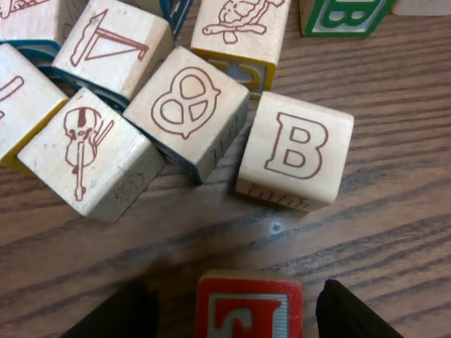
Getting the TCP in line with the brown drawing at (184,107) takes 1 centimeter left and 5 centimeters up.
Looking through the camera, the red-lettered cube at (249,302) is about 9 centimeters away.
